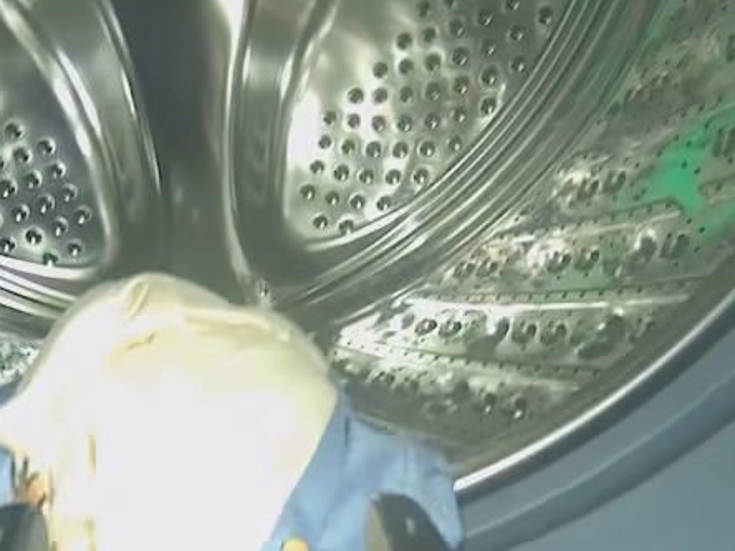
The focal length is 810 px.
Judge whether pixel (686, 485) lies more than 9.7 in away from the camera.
Nope.

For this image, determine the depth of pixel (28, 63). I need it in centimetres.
36.0 cm.

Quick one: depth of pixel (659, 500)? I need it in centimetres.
19.4 cm.

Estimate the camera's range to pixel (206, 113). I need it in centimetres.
39.4 cm.

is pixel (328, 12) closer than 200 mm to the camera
Nope.

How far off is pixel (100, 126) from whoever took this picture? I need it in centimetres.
37.8 cm.

